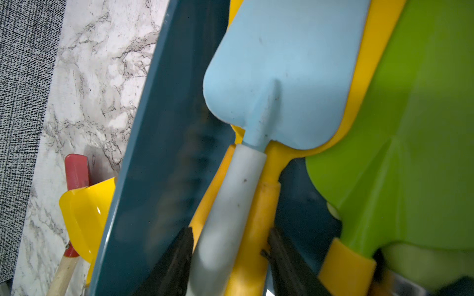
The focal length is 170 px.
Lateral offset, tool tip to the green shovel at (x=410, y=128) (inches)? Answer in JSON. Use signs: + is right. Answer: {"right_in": 3}
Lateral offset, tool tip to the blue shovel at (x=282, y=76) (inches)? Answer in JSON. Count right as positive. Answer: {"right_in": 1}
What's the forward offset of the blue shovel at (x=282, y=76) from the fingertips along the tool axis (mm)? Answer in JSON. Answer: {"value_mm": 23}
